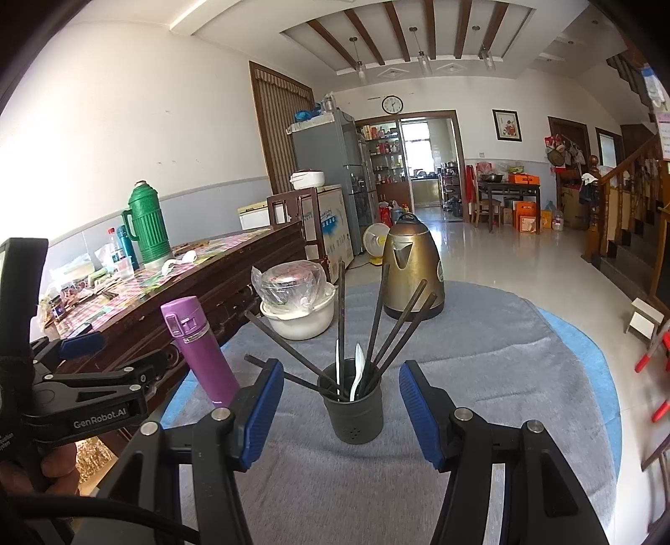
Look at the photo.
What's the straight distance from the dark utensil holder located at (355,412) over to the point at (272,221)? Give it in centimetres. 167.5 centimetres.
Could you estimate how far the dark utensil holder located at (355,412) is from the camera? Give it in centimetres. 29.1 centimetres.
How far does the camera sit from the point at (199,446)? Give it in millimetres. 62 millimetres.
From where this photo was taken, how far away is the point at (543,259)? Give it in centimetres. 216.0 centimetres.
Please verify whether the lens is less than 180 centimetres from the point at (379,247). No.
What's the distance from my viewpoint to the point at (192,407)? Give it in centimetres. 42.0 centimetres.
